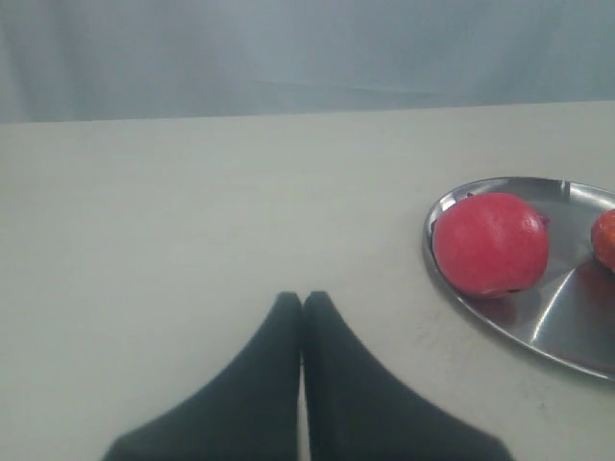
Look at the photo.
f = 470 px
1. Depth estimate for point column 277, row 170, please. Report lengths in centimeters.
The depth is 52.4 cm.
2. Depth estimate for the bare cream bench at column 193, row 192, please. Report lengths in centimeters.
The depth is 48.6 cm.
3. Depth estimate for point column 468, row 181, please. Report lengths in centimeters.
The depth is 51.7 cm.
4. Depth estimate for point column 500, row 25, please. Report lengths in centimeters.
The depth is 87.9 cm.
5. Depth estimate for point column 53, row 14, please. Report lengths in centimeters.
The depth is 74.7 cm.
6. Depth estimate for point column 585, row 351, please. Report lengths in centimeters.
The depth is 31.7 cm.
